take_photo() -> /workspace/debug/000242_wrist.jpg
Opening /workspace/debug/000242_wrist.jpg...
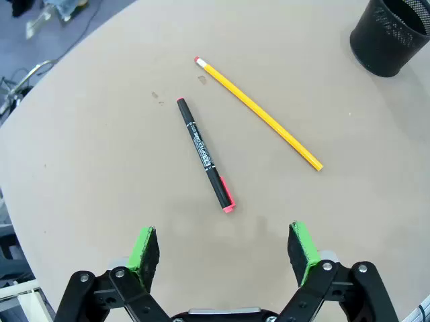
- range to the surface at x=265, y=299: 23.0 cm
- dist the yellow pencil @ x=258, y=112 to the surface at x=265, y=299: 20.0 cm
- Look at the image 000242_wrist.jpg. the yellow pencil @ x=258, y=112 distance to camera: 24.9 cm
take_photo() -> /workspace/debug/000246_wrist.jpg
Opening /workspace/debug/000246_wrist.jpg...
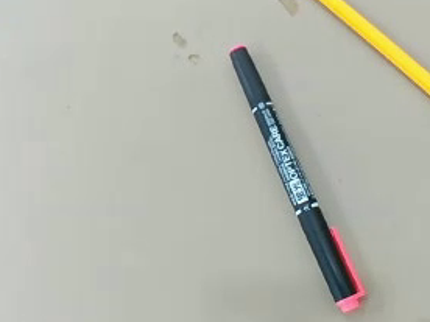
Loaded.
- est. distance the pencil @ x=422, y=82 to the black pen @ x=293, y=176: 7.2 cm
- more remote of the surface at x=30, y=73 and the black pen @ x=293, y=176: the surface at x=30, y=73
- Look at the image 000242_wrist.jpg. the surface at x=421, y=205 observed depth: 21.2 cm
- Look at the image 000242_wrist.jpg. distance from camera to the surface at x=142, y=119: 27.4 cm
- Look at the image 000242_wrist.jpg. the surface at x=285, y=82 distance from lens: 25.4 cm
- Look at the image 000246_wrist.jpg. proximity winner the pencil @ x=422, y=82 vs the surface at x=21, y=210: the pencil @ x=422, y=82
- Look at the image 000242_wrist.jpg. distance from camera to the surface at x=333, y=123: 24.1 cm
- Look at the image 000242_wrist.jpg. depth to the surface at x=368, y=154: 23.1 cm
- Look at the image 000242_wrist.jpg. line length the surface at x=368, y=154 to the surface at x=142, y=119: 26.1 cm
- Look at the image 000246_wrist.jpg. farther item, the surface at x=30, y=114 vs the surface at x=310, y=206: the surface at x=30, y=114
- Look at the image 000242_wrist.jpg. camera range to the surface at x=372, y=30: 18.5 cm
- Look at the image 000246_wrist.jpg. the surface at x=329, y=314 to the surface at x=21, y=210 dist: 17.6 cm
